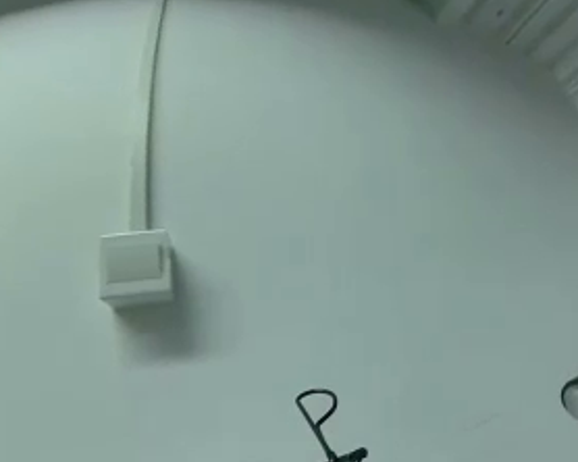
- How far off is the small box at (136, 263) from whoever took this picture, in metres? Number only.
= 0.367
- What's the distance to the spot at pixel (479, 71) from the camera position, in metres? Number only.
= 1.025
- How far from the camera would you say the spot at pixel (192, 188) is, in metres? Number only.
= 0.489
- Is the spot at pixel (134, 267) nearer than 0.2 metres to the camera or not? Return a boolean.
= false
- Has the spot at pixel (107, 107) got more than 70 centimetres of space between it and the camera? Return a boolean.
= false
